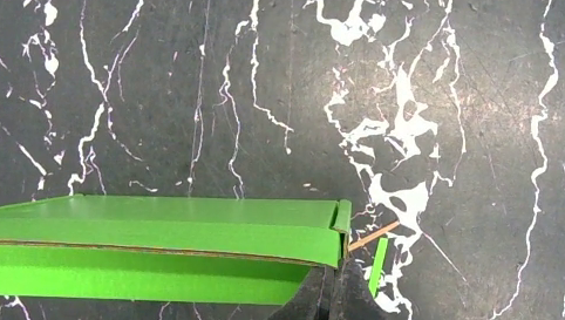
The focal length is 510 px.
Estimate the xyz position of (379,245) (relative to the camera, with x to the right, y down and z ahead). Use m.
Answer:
(0.045, 0.040, 0.233)

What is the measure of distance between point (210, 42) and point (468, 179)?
133mm

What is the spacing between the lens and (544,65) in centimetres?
22.0

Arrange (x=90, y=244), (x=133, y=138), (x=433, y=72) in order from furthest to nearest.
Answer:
(x=133, y=138) > (x=433, y=72) > (x=90, y=244)

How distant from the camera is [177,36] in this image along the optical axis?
0.24 meters

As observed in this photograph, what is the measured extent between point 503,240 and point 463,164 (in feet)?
0.13

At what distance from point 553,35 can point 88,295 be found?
21.3 centimetres

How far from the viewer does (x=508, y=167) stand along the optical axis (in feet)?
0.73

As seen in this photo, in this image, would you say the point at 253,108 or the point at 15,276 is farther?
the point at 253,108

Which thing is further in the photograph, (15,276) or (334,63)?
(334,63)

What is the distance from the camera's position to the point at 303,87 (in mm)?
236

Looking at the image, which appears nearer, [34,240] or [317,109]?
[34,240]

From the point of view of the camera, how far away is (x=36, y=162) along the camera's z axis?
0.26m

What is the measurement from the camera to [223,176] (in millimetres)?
243

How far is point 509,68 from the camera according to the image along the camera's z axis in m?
0.22

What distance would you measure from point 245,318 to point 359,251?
64 mm

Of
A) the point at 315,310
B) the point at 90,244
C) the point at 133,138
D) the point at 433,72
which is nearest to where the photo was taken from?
the point at 315,310

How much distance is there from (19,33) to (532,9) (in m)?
0.23

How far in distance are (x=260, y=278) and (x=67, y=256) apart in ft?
0.20

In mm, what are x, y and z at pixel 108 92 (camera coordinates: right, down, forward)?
(-77, -30, 249)

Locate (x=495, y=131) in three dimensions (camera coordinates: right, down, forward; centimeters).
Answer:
(9.7, -1.3, 22.3)

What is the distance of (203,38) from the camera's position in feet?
0.79

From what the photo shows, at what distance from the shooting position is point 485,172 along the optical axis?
22.5 cm
